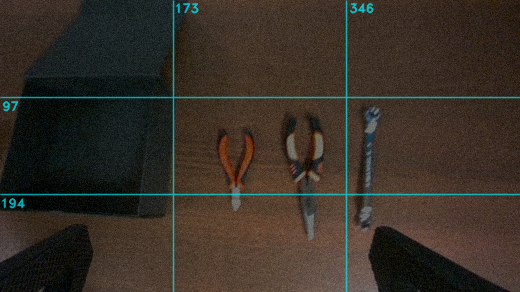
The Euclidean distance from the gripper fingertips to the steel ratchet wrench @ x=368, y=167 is 0.356 meters.
